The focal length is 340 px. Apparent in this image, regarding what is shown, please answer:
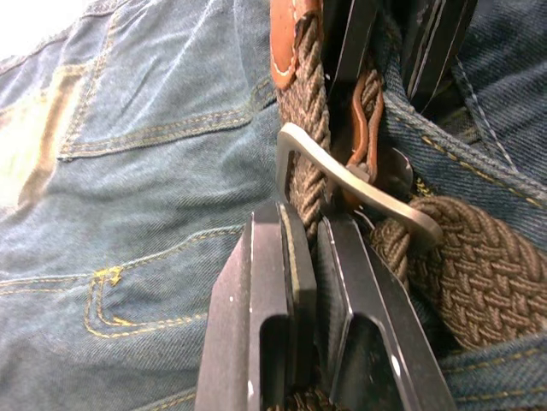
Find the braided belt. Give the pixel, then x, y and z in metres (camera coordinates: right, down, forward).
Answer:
(479,282), at (0.043, 0.016, 0.069)

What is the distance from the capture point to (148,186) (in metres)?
0.176

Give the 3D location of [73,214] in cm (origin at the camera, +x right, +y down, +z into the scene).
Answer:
(-12.2, 0.7, 20.7)

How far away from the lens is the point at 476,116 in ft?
0.342

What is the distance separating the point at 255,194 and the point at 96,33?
255mm

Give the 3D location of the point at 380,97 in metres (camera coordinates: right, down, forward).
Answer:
(0.029, -0.028, 0.090)

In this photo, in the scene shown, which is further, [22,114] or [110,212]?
[22,114]

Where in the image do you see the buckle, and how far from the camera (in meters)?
[341, 181], 0.075 meters

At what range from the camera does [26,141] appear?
286mm

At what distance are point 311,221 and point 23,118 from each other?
341 millimetres

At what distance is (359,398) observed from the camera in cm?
6.1

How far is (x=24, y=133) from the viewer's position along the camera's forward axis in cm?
29.7

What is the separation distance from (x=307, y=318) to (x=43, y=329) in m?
0.168

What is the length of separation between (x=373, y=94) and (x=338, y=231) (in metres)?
0.040

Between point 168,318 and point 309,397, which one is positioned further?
point 168,318

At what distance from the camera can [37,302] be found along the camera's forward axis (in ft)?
0.584

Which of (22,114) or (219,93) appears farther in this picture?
(22,114)

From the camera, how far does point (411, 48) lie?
0.093 metres

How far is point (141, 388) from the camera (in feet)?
0.461
